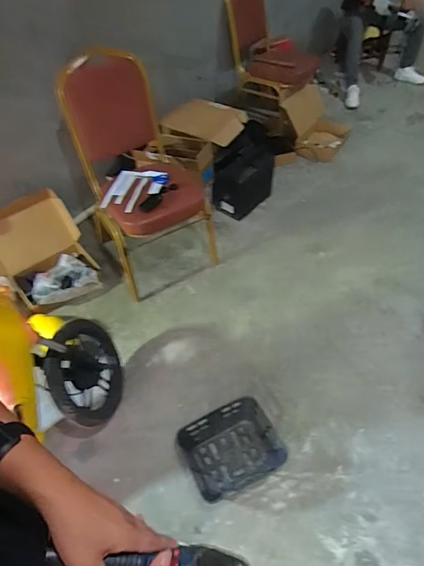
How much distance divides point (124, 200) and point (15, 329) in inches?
31.28

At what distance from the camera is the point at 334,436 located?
1.444 m

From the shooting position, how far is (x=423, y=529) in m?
1.253

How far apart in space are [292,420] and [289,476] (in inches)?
7.57

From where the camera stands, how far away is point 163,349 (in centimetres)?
167.5

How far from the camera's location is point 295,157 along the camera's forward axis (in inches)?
93.15

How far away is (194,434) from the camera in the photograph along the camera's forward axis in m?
1.405

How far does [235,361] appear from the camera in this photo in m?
1.625

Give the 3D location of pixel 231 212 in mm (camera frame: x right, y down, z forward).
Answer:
(106, -381, 2157)

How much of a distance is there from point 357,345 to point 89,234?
145.7 cm

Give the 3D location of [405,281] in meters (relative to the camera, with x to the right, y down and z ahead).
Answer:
(0.899, -0.009, 1.858)

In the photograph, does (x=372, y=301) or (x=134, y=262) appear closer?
(x=372, y=301)

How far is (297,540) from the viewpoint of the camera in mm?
1241

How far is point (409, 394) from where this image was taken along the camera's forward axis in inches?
60.01

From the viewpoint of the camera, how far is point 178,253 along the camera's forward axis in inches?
81.56

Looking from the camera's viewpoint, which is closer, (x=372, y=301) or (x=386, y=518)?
(x=386, y=518)

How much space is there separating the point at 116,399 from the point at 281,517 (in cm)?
71.0

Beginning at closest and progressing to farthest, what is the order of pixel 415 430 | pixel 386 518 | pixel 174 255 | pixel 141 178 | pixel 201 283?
pixel 386 518 < pixel 415 430 < pixel 141 178 < pixel 201 283 < pixel 174 255

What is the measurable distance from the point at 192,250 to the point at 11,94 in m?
1.026

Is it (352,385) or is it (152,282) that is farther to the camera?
(152,282)

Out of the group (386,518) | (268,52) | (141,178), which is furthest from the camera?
(268,52)

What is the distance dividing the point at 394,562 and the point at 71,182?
193.5 centimetres

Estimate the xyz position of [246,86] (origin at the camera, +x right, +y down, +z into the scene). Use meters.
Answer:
(0.203, -1.169, 2.377)
